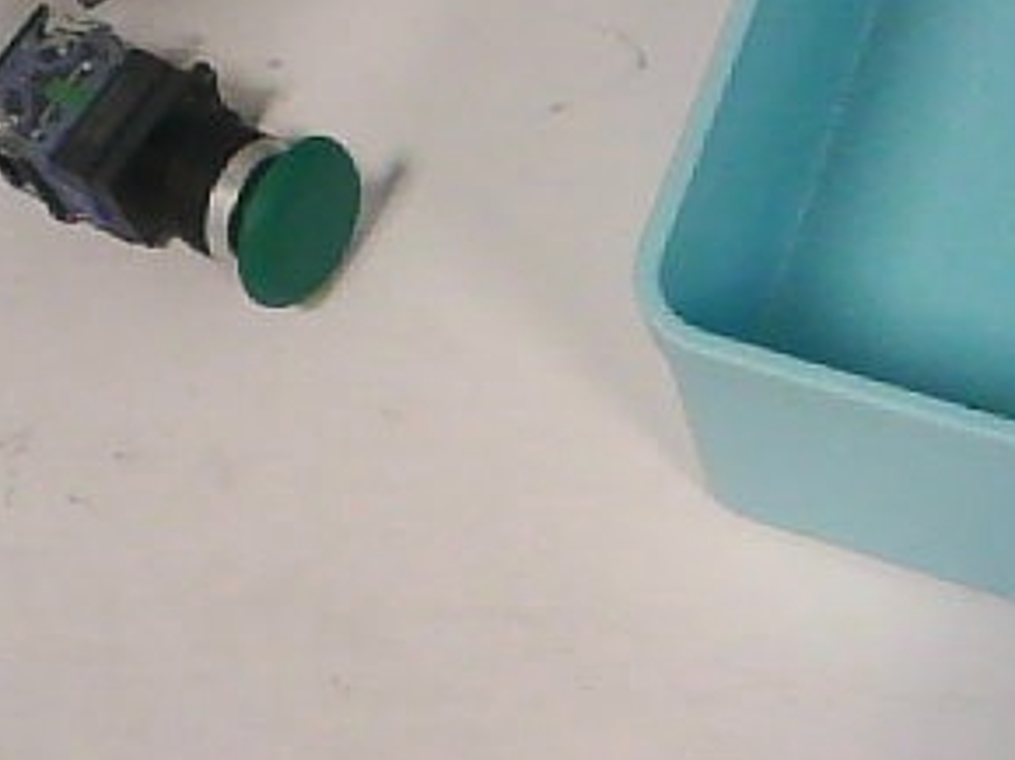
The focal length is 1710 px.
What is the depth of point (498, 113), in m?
0.395
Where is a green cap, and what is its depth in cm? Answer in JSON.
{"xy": [295, 218], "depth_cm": 35.8}
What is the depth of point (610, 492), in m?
0.363
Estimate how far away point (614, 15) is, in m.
0.403
